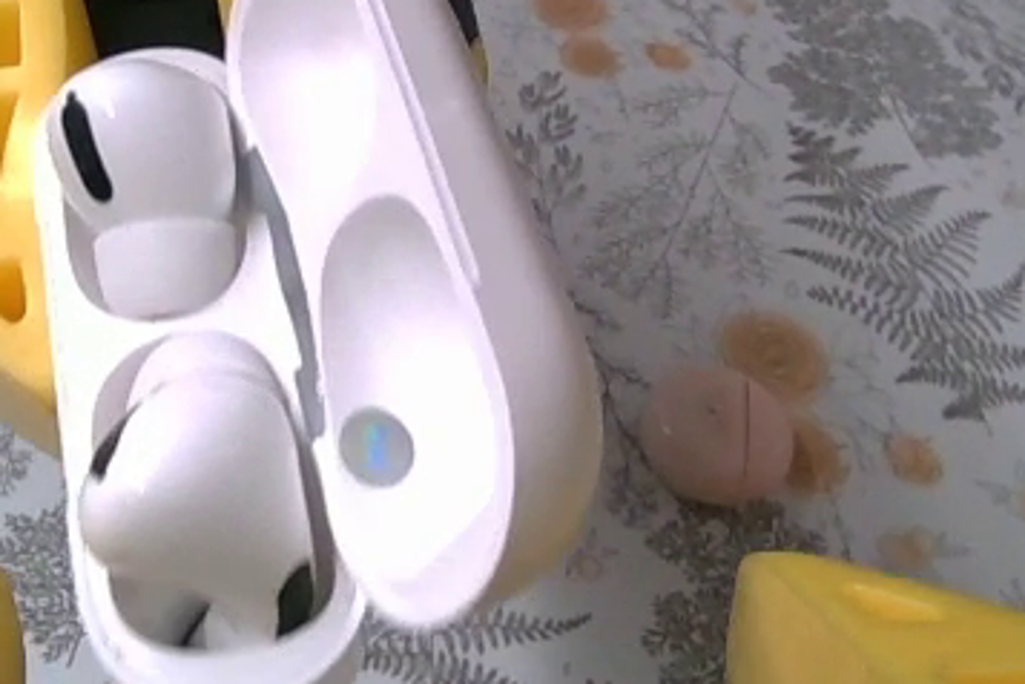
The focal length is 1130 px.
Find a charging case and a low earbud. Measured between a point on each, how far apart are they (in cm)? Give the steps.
Charging case: at (434, 366), depth: about 7.5 cm
Low earbud: at (142, 130), depth: about 9.0 cm
Gap in the image plane: about 2.8 cm
Depth gap = 9.0 - 7.5 = 1.5 cm
Straight-line distance = sqrt(gap in the image plane^2 + depth gap^2) = sqrt(2.8^2 + 1.5^2) = 3.2 cm
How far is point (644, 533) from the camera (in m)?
0.356
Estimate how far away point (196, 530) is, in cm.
7.4
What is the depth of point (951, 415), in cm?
39.8
